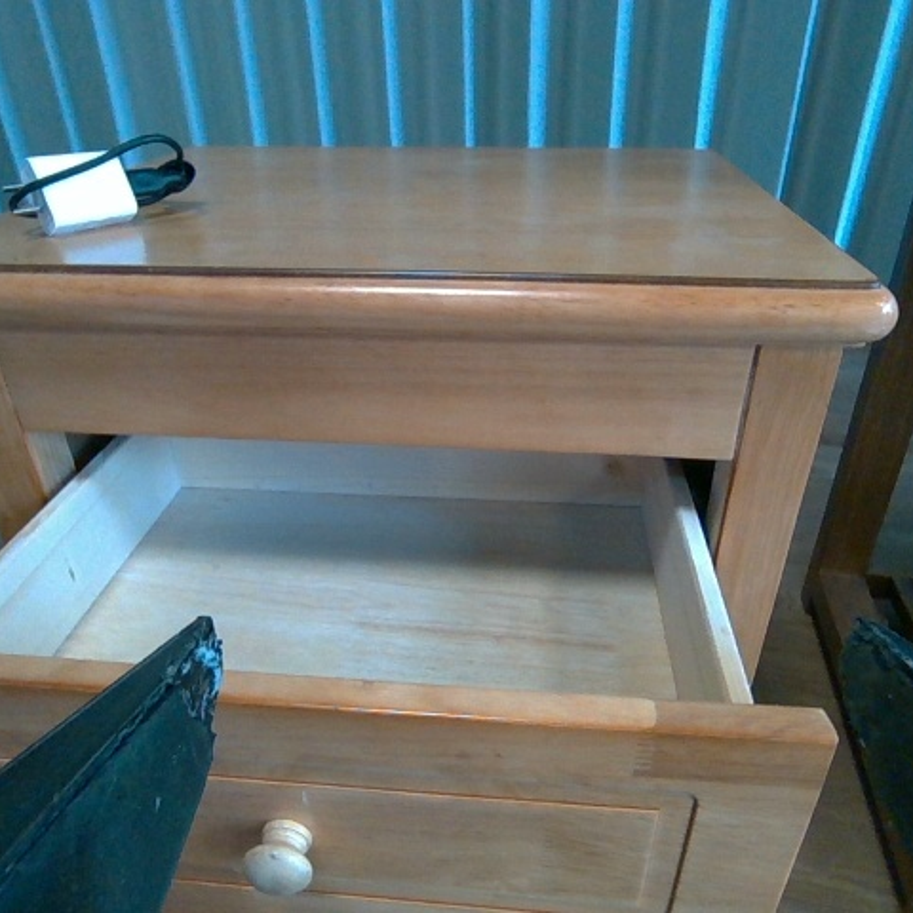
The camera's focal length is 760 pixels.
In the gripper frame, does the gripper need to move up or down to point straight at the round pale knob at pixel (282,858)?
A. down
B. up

A.

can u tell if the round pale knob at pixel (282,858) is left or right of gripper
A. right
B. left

B.

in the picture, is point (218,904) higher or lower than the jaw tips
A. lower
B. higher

A.

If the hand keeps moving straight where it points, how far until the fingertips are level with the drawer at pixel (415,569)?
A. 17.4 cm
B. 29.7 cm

B.

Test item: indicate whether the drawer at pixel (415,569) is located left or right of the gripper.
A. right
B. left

B.

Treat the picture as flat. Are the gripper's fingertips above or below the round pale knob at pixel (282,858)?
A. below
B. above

B.

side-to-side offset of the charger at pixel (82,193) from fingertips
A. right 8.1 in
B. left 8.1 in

B.

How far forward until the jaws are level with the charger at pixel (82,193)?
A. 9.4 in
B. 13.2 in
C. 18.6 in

B.

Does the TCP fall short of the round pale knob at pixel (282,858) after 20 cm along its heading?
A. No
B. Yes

A.

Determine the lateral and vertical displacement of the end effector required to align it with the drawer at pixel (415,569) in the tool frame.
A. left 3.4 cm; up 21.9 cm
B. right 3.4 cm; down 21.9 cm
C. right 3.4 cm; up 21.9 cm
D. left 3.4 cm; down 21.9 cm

D.

